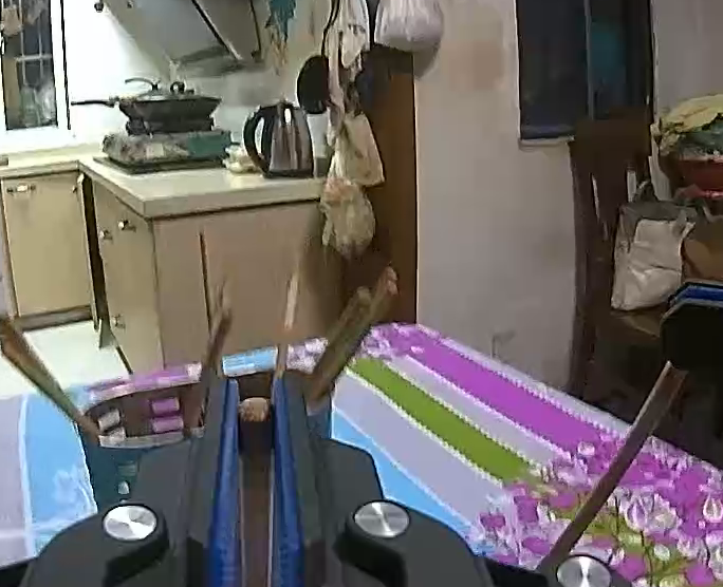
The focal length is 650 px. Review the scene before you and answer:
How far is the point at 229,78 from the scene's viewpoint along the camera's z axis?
236.7cm

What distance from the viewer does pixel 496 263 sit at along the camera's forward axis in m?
1.72

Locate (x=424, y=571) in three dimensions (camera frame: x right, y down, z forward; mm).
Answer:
(8, 33, 72)

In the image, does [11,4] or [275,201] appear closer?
[275,201]

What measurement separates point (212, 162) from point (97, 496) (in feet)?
6.13

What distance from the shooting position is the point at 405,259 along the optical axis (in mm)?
1578

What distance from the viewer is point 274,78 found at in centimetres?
205.4

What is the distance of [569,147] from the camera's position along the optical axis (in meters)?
1.78

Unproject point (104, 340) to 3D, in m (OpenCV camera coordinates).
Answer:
(-1.112, 0.218, 2.679)

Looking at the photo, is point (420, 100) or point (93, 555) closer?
point (93, 555)

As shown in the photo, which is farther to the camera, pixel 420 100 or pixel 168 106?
pixel 168 106

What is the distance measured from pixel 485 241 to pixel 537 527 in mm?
1279

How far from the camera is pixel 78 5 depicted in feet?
9.47

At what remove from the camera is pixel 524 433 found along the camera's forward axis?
1.928 feet

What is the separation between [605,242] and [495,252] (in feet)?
1.30

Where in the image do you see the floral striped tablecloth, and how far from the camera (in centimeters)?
(464, 429), 60.2 centimeters

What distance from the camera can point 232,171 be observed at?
1.92 meters

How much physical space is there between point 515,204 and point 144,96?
4.255 ft
